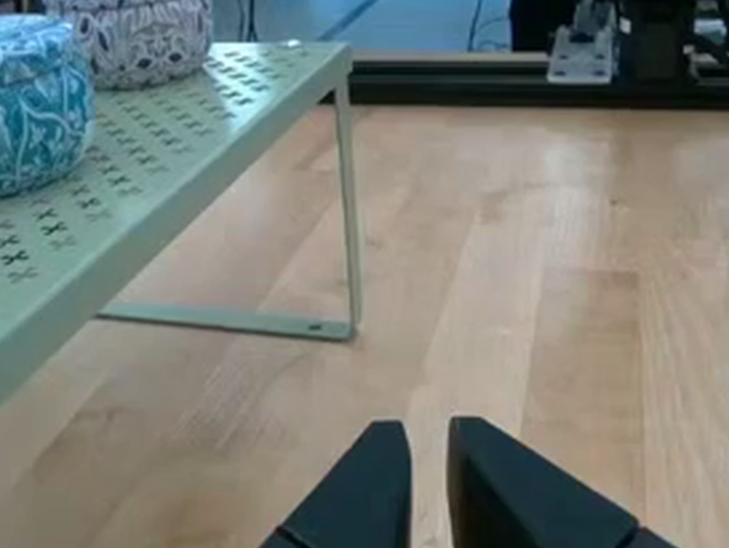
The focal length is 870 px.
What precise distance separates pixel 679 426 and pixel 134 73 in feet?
0.81

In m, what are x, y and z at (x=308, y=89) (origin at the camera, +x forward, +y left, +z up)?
(0.320, 0.021, 0.068)

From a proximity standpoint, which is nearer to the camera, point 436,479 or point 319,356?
point 436,479

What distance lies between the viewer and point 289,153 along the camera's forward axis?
64.8 cm

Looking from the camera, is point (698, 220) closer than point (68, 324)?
No

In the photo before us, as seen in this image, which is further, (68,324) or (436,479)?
(436,479)

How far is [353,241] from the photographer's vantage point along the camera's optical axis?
39.5 centimetres

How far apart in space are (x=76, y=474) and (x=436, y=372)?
0.515ft

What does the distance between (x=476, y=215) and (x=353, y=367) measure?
0.577 ft

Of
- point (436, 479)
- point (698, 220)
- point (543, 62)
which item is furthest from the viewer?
point (543, 62)

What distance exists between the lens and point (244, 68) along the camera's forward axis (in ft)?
1.09

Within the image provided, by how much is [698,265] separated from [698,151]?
0.570ft

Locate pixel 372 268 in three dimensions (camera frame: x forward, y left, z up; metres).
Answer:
(0.477, -0.004, 0.003)

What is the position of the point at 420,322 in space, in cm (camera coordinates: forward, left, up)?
(42.4, -2.7, -2.4)

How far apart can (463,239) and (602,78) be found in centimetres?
27.7

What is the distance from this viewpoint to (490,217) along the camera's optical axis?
1.725 ft

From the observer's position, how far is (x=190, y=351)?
0.41 metres

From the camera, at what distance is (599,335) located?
1.321 ft

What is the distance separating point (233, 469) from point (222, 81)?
0.480 feet

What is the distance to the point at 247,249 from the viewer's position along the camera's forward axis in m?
0.51

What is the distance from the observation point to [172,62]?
317 mm

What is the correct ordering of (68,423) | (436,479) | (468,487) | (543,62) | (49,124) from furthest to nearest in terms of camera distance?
1. (543,62)
2. (68,423)
3. (436,479)
4. (49,124)
5. (468,487)

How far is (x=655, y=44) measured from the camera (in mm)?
685
